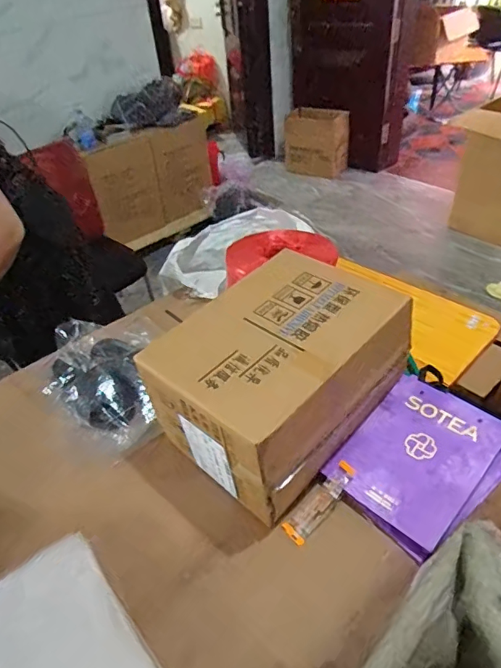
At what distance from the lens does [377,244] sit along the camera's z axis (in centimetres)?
262.1

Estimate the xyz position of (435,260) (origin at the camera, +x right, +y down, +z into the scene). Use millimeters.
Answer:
(979, -389, 2499)

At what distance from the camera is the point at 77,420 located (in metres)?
0.948

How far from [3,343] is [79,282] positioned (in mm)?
314

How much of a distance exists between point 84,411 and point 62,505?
0.190 metres

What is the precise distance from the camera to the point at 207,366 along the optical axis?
2.350ft

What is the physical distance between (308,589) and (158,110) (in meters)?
2.307

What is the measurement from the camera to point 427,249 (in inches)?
99.58

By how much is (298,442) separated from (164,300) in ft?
2.164

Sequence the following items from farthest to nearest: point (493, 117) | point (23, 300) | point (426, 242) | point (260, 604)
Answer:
point (426, 242) > point (493, 117) > point (23, 300) > point (260, 604)

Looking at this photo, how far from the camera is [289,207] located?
8.973 feet

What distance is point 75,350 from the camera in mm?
1042

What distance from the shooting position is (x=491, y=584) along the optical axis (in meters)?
0.618

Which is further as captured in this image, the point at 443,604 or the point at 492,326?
the point at 492,326

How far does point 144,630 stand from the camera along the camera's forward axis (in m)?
0.658

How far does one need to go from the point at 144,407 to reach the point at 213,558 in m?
0.343

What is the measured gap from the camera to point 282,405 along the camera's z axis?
662 millimetres

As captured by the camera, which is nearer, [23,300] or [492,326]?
[492,326]

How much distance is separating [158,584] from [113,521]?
141 mm

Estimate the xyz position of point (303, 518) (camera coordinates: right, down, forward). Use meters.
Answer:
(0.085, 0.302, 0.762)

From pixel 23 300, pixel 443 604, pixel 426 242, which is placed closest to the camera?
pixel 443 604

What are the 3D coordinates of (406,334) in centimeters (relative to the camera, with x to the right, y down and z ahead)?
(27.5, 0.2, 83.2)

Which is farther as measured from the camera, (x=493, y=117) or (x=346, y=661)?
(x=493, y=117)
